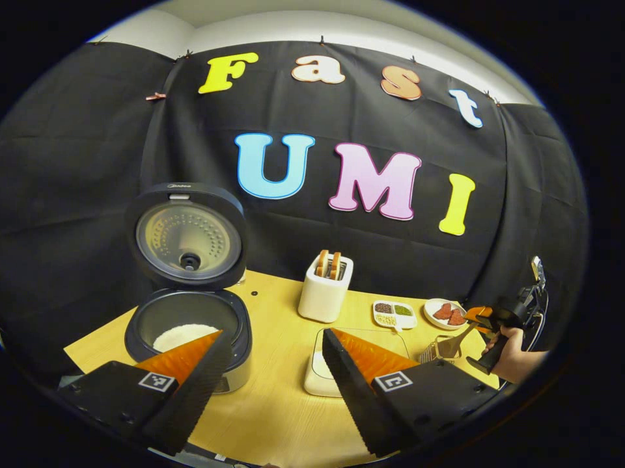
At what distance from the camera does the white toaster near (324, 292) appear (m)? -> 0.540 m
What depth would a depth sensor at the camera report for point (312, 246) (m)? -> 0.837 m
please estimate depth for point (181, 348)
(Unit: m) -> 0.092 m
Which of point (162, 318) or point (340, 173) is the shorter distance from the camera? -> point (162, 318)
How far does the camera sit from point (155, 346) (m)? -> 0.256 m
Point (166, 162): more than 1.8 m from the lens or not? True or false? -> false
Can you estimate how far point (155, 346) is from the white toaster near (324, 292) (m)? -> 0.438 m
